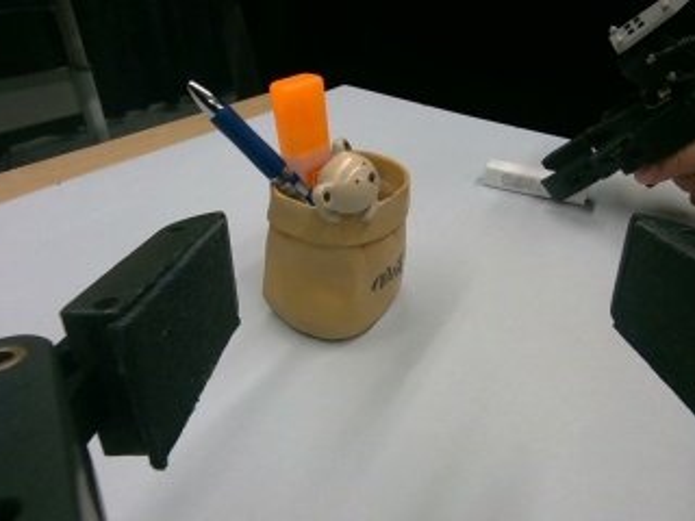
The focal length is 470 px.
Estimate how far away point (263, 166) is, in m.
0.223
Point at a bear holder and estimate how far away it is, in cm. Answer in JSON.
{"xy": [335, 248], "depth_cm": 22.5}
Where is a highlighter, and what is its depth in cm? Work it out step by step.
Location: (296, 92)
Edges: (279, 134), (326, 126)
Span in the image = √((326 - 279)² + (134 - 126)²) = 48 px
Real span ≈ 2.4 cm
Depth = focal length · real span / span in the image = 470 · 2.4 / 48 = 23.5 cm
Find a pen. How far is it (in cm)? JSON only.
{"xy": [229, 122], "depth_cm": 20.9}
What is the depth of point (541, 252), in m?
0.344
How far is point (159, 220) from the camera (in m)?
0.343
